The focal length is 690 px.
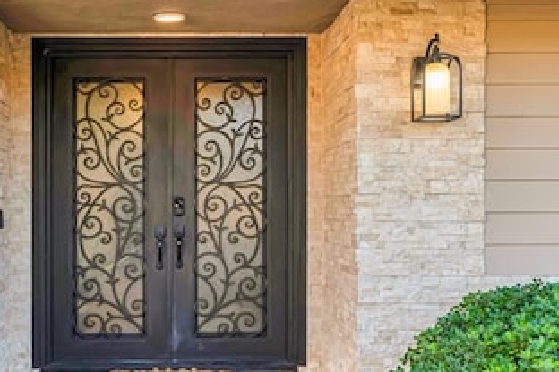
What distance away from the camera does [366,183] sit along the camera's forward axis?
434cm

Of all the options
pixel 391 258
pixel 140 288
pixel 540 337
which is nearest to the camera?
pixel 540 337

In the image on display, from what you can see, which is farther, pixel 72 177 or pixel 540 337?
pixel 72 177

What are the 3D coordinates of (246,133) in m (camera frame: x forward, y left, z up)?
(5.27, 0.26, 0.40)

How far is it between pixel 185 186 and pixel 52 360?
1.64 meters

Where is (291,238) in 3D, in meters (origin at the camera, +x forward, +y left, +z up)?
(5.25, -0.08, -0.40)

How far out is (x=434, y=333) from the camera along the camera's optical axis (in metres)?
3.60

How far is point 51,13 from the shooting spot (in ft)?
14.4

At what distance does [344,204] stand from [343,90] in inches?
29.4

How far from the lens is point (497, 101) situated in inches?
179

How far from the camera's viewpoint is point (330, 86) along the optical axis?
4.97 metres

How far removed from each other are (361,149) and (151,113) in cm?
168

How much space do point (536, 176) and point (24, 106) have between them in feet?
11.5

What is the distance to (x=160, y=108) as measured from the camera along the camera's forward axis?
5.14 metres

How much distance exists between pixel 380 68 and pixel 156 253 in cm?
209

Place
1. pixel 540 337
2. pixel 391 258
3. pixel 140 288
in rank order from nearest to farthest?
pixel 540 337, pixel 391 258, pixel 140 288

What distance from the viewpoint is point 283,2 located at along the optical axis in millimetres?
4370

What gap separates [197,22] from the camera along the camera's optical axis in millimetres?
4750

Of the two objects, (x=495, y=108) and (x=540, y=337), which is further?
(x=495, y=108)

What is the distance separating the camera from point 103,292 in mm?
5107

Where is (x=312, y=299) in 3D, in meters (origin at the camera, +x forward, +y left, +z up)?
(5.20, -0.24, -0.85)

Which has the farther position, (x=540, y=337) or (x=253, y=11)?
(x=253, y=11)

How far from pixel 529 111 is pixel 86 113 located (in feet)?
9.92
